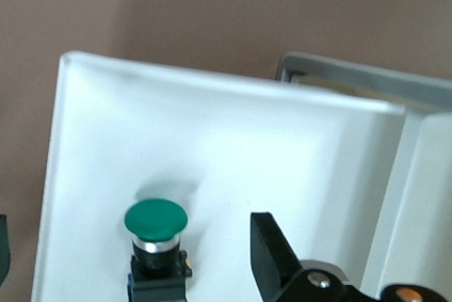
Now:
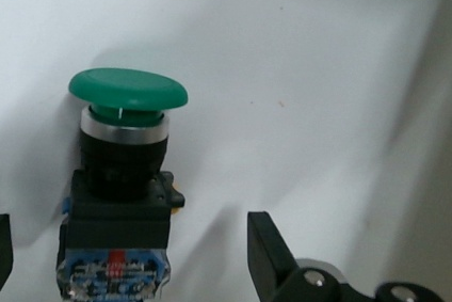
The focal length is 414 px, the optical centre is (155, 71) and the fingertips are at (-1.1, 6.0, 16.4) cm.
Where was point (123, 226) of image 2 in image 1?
[160, 291]
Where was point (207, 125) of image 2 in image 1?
[204, 221]
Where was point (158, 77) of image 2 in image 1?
[172, 208]
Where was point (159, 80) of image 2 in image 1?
[171, 215]
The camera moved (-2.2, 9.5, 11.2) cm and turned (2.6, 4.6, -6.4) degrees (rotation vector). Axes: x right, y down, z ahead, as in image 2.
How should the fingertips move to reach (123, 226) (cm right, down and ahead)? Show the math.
Same point in image 1: (160, 291)
Lens distortion: small
Without the rotation = (160, 291) rotated by (-2.6, -4.6, 6.4) degrees = (100, 314)
Parallax in y = 314 − 226 = 88 px
Pixels from centre = 314 − 71 = 243 px
Depth = (focal length × move down − pixels from centre × move ahead) ÷ parallax = (414 × 9.5 − 243 × 11.2) ÷ 88 = (3933 − 2721.6) ÷ 88 = 1211.4 ÷ 88 = 13.8 cm
Right of the camera = (x − centre x) × depth ÷ focal length = (123 − 155) × 13.8 ÷ 414 = -1.1 cm
Down from the camera = (y − centre y) × depth ÷ focal length = (226 − 71) × 13.8 ÷ 414 = 5.2 cm
Offset = (right, down, depth) − fingertips = (-1.1, 5.2, 13.8) − (-1.1, 6.0, 16.4) = (0.0, -0.8, -2.6) cm
Between the fingers? maybe
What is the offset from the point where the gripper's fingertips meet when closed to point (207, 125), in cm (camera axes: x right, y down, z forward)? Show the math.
Same point in image 1: (204, 221)
Lens distortion: small
Without the rotation = (204, 221) rotated by (-2.6, -4.6, 6.4) degrees = (153, 245)
Parallax in y = 245 − 125 = 120 px
Pixels from centre = 245 − 71 = 174 px
Depth = (focal length × move down − pixels from centre × move ahead) ÷ parallax = (414 × 9.5 − 174 × 11.2) ÷ 120 = (3933 − 1948.8) ÷ 120 = 1984.2 ÷ 120 = 16.5 cm
Right of the camera = (x − centre x) × depth ÷ focal length = (207 − 155) × 16.5 ÷ 414 = 2.1 cm
Down from the camera = (y − centre y) × depth ÷ focal length = (125 − 71) × 16.5 ÷ 414 = 2.2 cm
Offset = (right, down, depth) − fingertips = (2.1, 2.2, 16.5) − (-1.1, 6.0, 16.4) = (3.2, -3.8, 0.1) cm
Between the fingers? no
